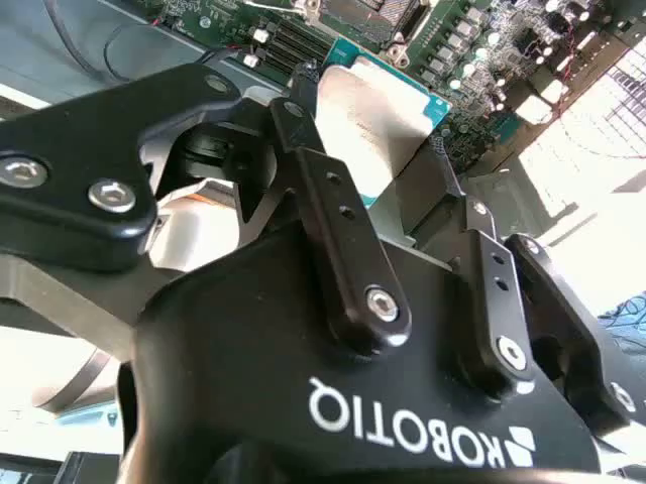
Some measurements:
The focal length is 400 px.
**Could you check which is nearer to the camera, the spot at column 16, row 412 or the cpu seen at column 375, row 115? Answer in a sentence.**
Measured from the camera, the closer of the spot at column 16, row 412 and the cpu seen at column 375, row 115 is the cpu seen at column 375, row 115.

**Which is at a greater distance from the camera, the spot at column 30, row 468 or the spot at column 619, row 113? Answer in a sentence.**
Comparing the spot at column 619, row 113 and the spot at column 30, row 468, the more distant object is the spot at column 30, row 468.

**Using depth, how far is the cpu seen at column 375, row 115 from the spot at column 430, row 206? Answer in a sentence.**
The cpu seen at column 375, row 115 and the spot at column 430, row 206 are 3.9 centimetres apart.

**How far off is the spot at column 118, row 213 from whoever took this picture? Answer in a sentence.**
The range from the camera to the spot at column 118, row 213 is 6.2 centimetres.

**How far does the spot at column 16, row 412 sit from the spot at column 30, row 468? Answer in a sentence.**
Taking depth into account, the spot at column 30, row 468 and the spot at column 16, row 412 are 188.9 centimetres apart.

**How much distance lies between the spot at column 619, row 113 and the spot at column 413, row 206, point to point? Answer in a sentence.**
A string stretched from the spot at column 619, row 113 to the spot at column 413, row 206 would measure 23.7 centimetres.

**In terms of depth, which comes first from the camera: the spot at column 413, row 206 or the spot at column 619, row 112? Answer in a sentence.**
In the comparison between the spot at column 413, row 206 and the spot at column 619, row 112, the closer to the camera is the spot at column 413, row 206.

**Estimate the distance from the camera to the spot at column 430, row 206. Answer in a sentence.**
Seen from the camera, the spot at column 430, row 206 lies at a depth of 12.4 centimetres.

